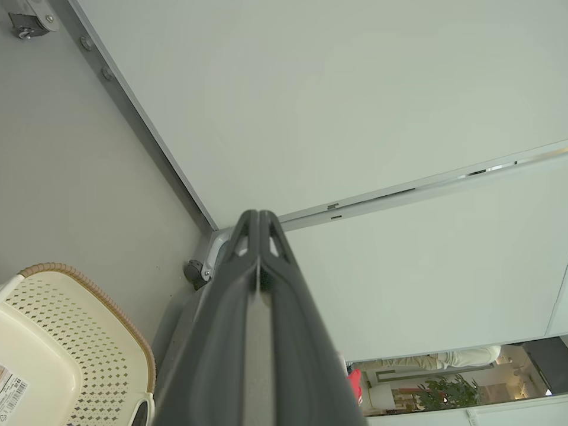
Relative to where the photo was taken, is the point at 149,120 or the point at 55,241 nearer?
the point at 55,241

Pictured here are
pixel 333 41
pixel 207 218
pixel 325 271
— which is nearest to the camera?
pixel 333 41

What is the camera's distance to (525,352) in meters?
3.83

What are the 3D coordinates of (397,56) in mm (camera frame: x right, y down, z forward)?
(260, -359, 678)

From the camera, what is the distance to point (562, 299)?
4.014 ft

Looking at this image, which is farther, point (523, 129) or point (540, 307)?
point (540, 307)

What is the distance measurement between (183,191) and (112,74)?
1.368ft

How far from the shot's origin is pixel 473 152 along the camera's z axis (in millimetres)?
834

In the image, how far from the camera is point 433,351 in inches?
57.50

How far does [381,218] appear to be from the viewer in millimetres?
981

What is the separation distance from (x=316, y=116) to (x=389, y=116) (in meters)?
0.19

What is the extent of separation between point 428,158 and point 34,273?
0.91m

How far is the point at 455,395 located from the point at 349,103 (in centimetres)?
445.8

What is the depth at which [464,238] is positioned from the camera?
1031 millimetres

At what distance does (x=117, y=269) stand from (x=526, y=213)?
119.2 cm

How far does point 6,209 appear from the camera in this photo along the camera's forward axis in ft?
1.39

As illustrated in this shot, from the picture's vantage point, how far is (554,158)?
0.85 metres

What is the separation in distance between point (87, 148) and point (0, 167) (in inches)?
8.17

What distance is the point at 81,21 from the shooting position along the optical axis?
60.3 centimetres

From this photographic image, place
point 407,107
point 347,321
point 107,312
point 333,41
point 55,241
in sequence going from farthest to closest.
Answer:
point 347,321 > point 407,107 > point 333,41 > point 55,241 > point 107,312

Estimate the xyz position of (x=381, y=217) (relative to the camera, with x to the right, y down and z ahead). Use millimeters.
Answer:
(312, 14, 978)

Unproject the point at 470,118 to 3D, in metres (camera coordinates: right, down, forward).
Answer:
(0.473, -0.241, 0.774)

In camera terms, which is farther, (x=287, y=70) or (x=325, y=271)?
(x=325, y=271)
